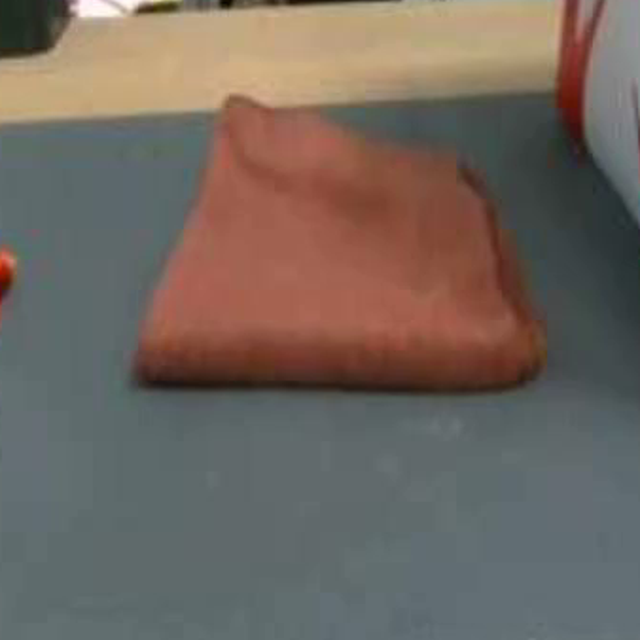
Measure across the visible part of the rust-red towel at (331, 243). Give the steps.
Real size ≈ 13.8 cm
Edges: (181, 240), (512, 248)
Size in the image = sqrt((512 - 181)^2 + (248 - 240)^2) = 331 px
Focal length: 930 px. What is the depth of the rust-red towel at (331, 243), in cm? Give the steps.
Depth = focal length * real size / size in the image = 930 * 13.8 / 331 = 38.8 cm
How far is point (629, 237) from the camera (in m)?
0.42
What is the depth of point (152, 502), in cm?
29.6
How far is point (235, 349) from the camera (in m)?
0.34
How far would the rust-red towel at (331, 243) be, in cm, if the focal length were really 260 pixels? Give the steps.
Depth = focal length * real size / size in the image = 260 * 13.8 / 331 = 10.8 cm
